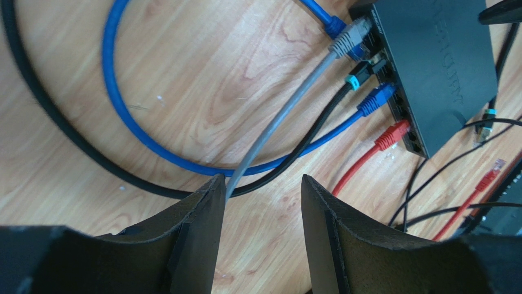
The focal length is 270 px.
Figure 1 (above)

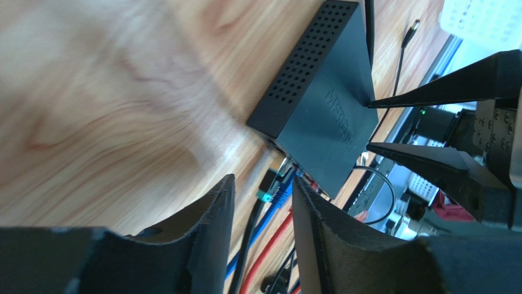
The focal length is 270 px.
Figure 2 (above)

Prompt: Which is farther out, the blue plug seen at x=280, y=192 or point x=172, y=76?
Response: blue plug seen at x=280, y=192

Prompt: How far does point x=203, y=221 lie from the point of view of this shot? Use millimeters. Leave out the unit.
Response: 82

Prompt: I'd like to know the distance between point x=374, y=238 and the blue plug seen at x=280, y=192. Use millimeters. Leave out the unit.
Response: 141

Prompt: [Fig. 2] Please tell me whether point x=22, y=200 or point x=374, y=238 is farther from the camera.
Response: point x=22, y=200

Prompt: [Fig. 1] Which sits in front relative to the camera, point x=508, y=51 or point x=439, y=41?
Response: point x=439, y=41

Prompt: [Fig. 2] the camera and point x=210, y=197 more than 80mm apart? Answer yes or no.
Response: Yes.

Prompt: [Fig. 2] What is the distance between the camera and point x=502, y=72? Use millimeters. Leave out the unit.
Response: 129

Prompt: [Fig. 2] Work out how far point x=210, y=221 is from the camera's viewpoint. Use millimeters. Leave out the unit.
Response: 82

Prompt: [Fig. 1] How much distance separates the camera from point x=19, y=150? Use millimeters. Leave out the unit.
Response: 147

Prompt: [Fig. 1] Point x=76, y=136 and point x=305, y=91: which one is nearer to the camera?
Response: point x=76, y=136

